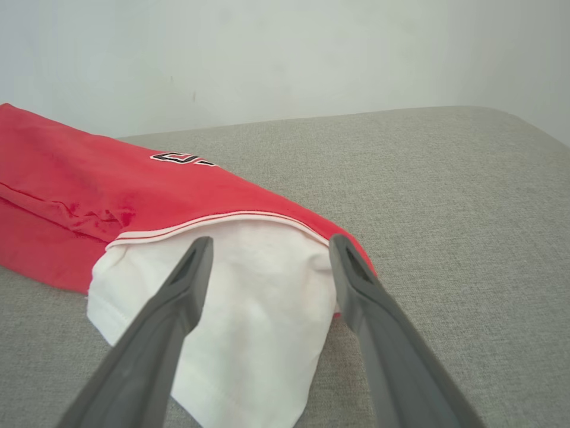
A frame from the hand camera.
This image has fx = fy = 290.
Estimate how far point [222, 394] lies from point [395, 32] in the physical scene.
roughly 611 mm
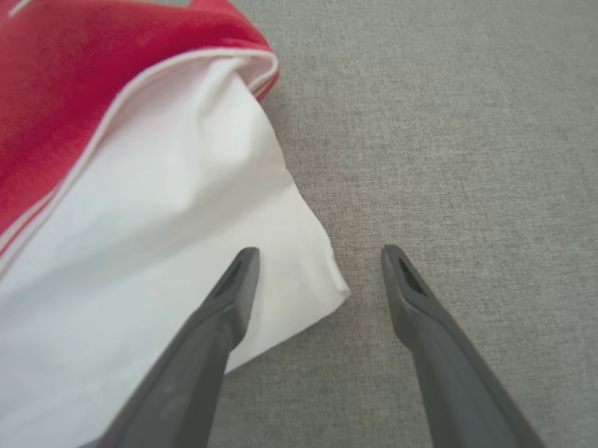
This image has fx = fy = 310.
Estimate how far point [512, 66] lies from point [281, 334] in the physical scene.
roughly 186 mm
